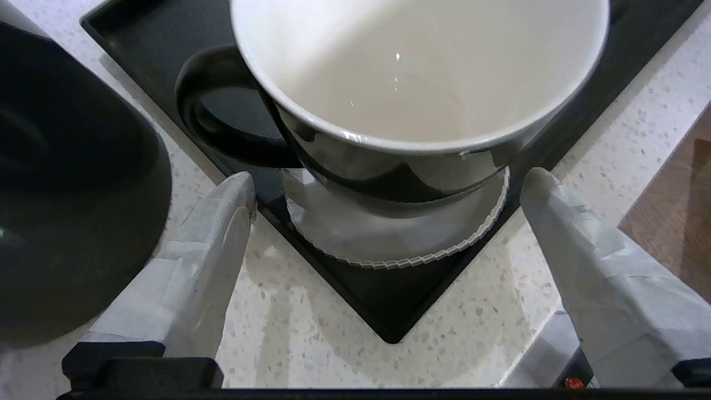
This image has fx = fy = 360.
Question: Can the camera see the white saucer right now? Answer in JSON.
Answer: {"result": true}

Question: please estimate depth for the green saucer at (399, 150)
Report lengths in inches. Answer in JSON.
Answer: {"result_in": null}

Question: How far does the spot at pixel (422, 286) lie from the point of view of this shot in inches? Answer in JSON.
Answer: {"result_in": 6.3}

Question: Determine the distance from the spot at pixel (129, 130) to the spot at pixel (458, 256). Report lengths in inches. Answer in JSON.
Answer: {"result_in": 6.5}

